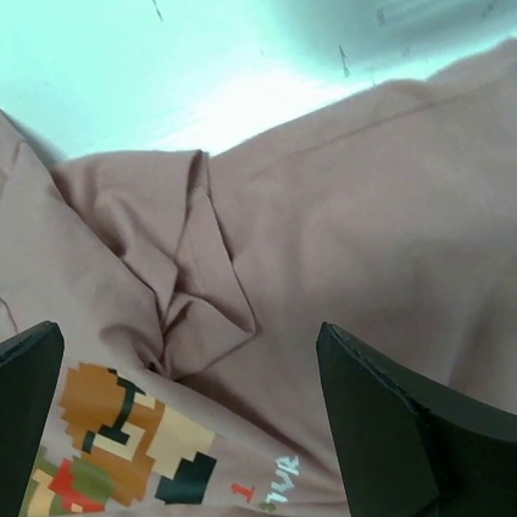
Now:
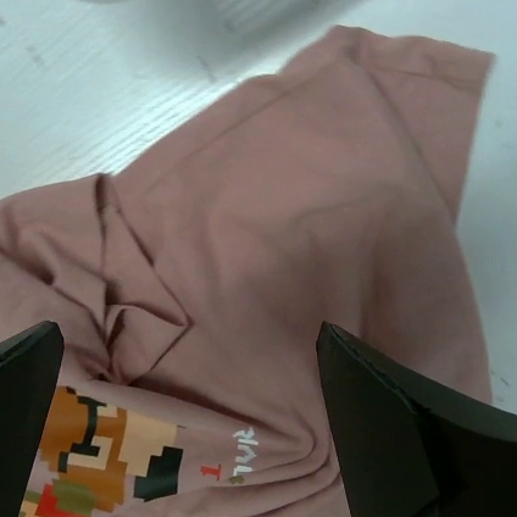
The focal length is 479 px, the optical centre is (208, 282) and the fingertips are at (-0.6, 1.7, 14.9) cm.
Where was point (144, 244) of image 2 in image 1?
[228, 236]
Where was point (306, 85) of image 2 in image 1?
[458, 101]
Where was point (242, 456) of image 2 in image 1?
[278, 483]
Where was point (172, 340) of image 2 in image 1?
[234, 345]
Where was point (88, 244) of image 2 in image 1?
[168, 223]
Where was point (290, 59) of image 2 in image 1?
[446, 67]
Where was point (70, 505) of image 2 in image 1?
[86, 488]
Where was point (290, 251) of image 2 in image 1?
[390, 279]
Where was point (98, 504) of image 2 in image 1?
[115, 494]
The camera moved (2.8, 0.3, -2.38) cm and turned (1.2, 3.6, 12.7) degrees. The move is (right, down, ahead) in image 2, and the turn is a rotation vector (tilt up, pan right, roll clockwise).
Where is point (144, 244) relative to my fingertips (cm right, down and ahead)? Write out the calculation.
In image 1: (228, 236)
Lens distortion: small
Without the rotation = (228, 236) rotated by (-1.2, -3.6, -12.7) degrees = (189, 246)
Shift in x = 189 − 144 = 45 px
Pixels from centre = 189 − 208 = -19 px
Depth = (focal length × move right − pixels from centre × move ahead) / shift = (479 × 2.8 − (-19) × (-2.38)) / 45 = (1341.2 − 45.22) / 45 = 1295.98 / 45 = 28.8 cm
Right of the camera = (x − centre x) × depth / focal length = (144 − 208) × 28.8 / 479 = -3.8 cm
Down from the camera = (y − centre y) × depth / focal length = (244 − 282) × 28.8 / 479 = -2.3 cm
From the fingertips = (right, down, depth) − fingertips = (-3.8, -2.3, 28.8) − (-0.6, 1.7, 14.9) = (-3.2, -4.0, 13.9) cm
Would the fingertips close on that exact spot? no
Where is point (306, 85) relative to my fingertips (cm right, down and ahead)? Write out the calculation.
In image 1: (458, 101)
Lens distortion: small
Without the rotation = (458, 101) rotated by (-1.2, -3.6, -12.7) degrees = (377, 72)
Shift in x = 377 − 306 = 71 px
Pixels from centre = 377 − 208 = 169 px
Depth = (focal length × move right − pixels from centre × move ahead) / shift = (479 × 2.8 − 169 × (-2.38)) / 71 = (1341.2 − (-402.22)) / 71 = 1743.42 / 71 = 24.6 cm
Right of the camera = (x − centre x) × depth / focal length = (306 − 208) × 24.6 / 479 = 5.0 cm
Down from the camera = (y − centre y) × depth / focal length = (85 − 282) × 24.6 / 479 = -10.1 cm
From the fingertips = (right, down, depth) − fingertips = (5.0, -10.1, 24.6) − (-0.6, 1.7, 14.9) = (5.6, -11.8, 9.7) cm
Would the fingertips close on that exact spot? no
